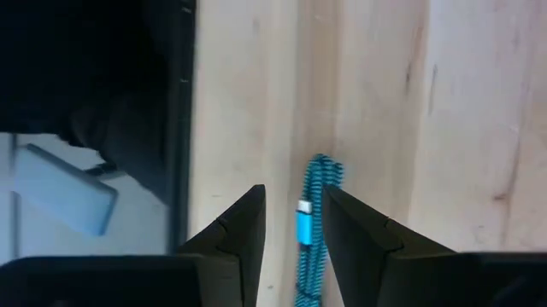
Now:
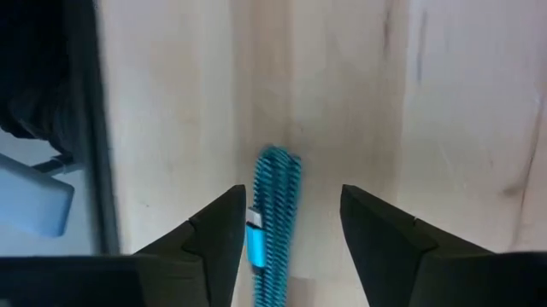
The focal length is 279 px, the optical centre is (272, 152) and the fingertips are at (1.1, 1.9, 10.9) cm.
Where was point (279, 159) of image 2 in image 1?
[325, 163]
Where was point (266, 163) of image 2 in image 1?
[316, 165]
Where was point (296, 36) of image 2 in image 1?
[341, 78]
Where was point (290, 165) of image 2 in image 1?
[333, 168]
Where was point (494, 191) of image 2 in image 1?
[486, 196]
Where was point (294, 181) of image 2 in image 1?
[336, 179]
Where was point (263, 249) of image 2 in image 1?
[310, 230]
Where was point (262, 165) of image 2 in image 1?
[312, 167]
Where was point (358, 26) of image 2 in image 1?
[387, 74]
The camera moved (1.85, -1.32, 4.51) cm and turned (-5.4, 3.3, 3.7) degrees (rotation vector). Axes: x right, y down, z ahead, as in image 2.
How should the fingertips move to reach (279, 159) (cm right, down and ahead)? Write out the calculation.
Match in image 1: (325, 163)
Lens distortion: small
Without the rotation = (325, 163) rotated by (5.4, -3.3, -3.7) degrees = (308, 134)
Disparity in x = 308 - 279 = 29 px
Pixels from centre = 308 - 272 = 36 px
Depth = (focal length * move right - pixels from centre * move ahead) / disparity = (279 * 1.85 - 36 * 4.51) / 29 = (516.15 - 162.36) / 29 = 353.79 / 29 = 12.2 cm
Right of the camera = (x - centre x) * depth / focal length = (279 - 272) * 12.2 / 279 = 0.3 cm
Down from the camera = (y - centre y) * depth / focal length = (159 - 152) * 12.2 / 279 = 0.3 cm
Offset = (right, down, depth) - fingertips = (0.3, 0.3, 12.2) - (1.1, 1.9, 10.9) = (-0.8, -1.6, 1.3) cm
Between the fingers? no
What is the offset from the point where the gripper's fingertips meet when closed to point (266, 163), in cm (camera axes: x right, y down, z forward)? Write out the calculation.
Match in image 1: (316, 165)
Lens distortion: small
Without the rotation = (316, 165) rotated by (5.4, -3.3, -3.7) degrees = (300, 136)
Disparity in x = 300 - 266 = 34 px
Pixels from centre = 300 - 272 = 28 px
Depth = (focal length * move right - pixels from centre * move ahead) / disparity = (279 * 1.85 - 28 * 4.51) / 34 = (516.15 - 126.28) / 34 = 389.87 / 34 = 11.5 cm
Right of the camera = (x - centre x) * depth / focal length = (266 - 272) * 11.5 / 279 = -0.2 cm
Down from the camera = (y - centre y) * depth / focal length = (163 - 152) * 11.5 / 279 = 0.5 cm
Offset = (right, down, depth) - fingertips = (-0.2, 0.5, 11.5) - (1.1, 1.9, 10.9) = (-1.3, -1.4, 0.6) cm
Between the fingers? maybe
